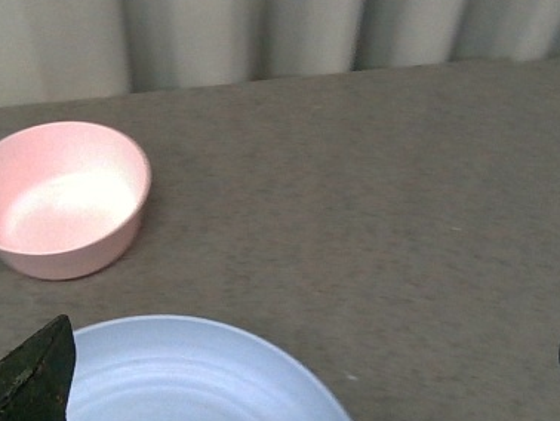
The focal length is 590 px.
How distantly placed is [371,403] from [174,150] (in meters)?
0.255

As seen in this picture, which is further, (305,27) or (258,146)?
(305,27)

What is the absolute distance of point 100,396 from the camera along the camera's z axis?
12.48 inches

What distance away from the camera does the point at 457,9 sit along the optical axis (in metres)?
0.563

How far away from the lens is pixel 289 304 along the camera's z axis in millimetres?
384

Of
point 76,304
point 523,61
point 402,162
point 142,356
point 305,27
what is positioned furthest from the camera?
point 523,61

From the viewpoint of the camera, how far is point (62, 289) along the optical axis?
37.8 centimetres

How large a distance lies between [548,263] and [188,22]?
1.116 ft

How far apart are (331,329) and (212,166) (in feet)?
0.561

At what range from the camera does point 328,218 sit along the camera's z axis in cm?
44.0

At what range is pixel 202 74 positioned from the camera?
53.9 centimetres

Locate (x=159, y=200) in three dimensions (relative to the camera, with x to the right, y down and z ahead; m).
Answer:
(-0.091, -0.007, 0.441)

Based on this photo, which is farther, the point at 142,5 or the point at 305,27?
the point at 305,27

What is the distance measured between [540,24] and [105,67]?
0.416 m

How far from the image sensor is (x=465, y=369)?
1.184 feet

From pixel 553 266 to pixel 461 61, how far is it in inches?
10.54

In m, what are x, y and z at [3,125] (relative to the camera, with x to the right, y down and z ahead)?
(-0.236, -0.073, 0.491)

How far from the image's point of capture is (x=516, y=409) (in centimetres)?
34.5

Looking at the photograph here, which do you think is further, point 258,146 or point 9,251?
point 258,146

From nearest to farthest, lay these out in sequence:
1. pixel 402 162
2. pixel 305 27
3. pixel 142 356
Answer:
pixel 142 356 < pixel 402 162 < pixel 305 27

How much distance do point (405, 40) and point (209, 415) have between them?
41.4 cm

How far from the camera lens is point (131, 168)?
413mm

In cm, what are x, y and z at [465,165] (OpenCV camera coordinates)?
(15.3, -3.7, 49.2)
